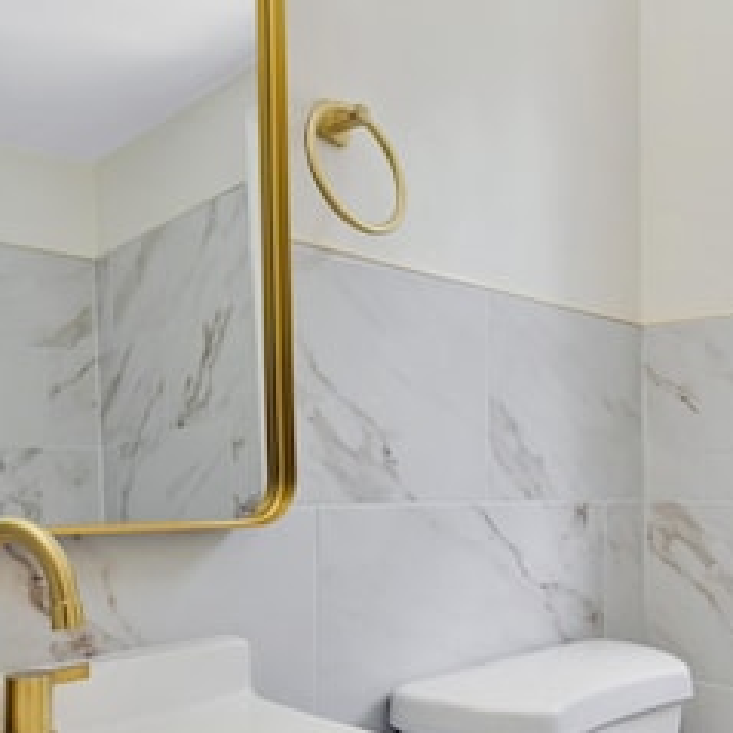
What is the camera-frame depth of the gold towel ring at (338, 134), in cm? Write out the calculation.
Opposite edges: (315, 103), (393, 232)
True size across the line of sight: about 18.3 cm
Apparent size = sqrt((393 - 315)^2 + (232 - 103)^2) = 151 px
Focal length: about 970 px
Depth = focal length * true size / apparent size = 970 * 18.3 / 151 = 117.6 cm
